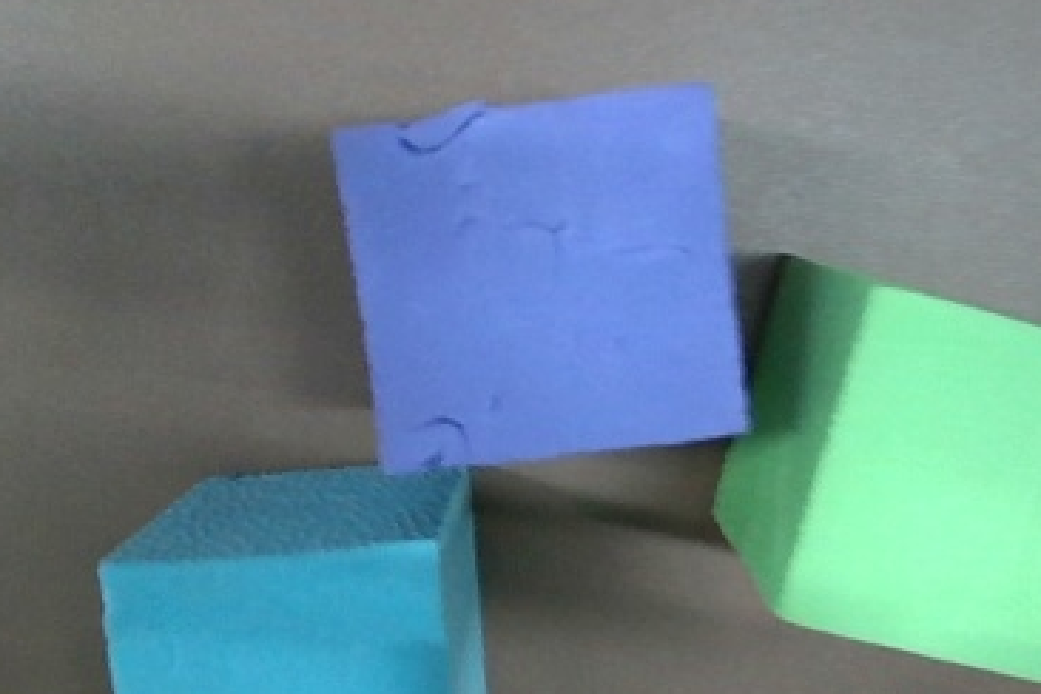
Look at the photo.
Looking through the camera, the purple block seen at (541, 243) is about 18.0 cm away.
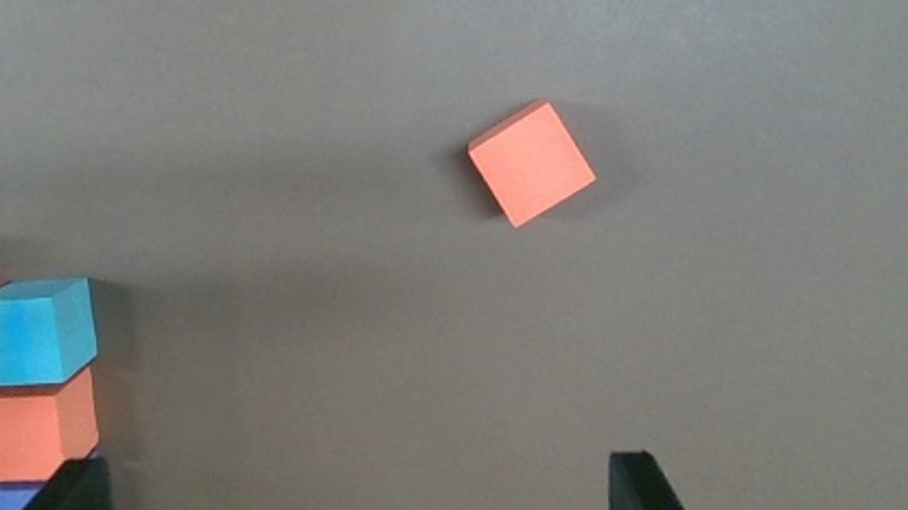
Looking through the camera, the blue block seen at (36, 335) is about 57.9 cm away.
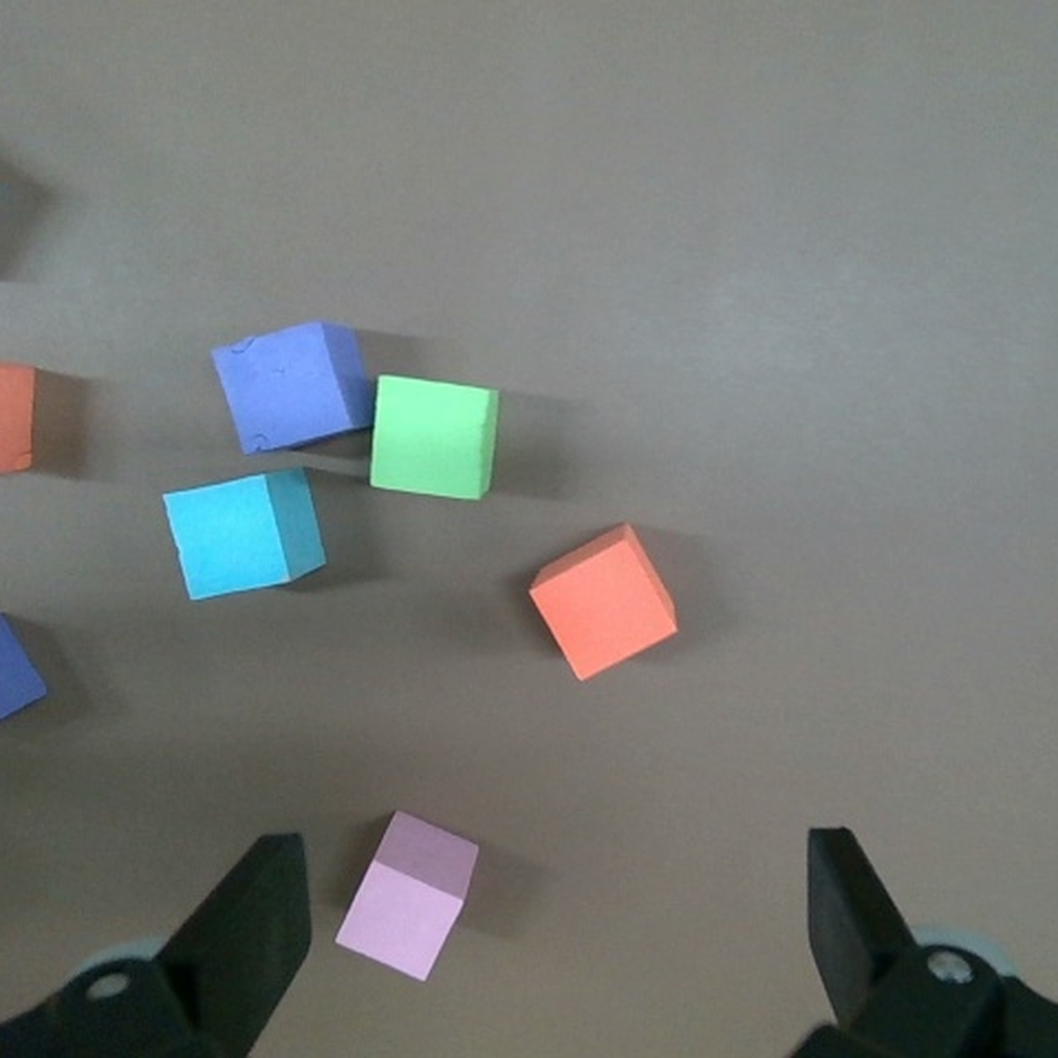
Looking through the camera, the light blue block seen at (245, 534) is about 46.6 cm away.
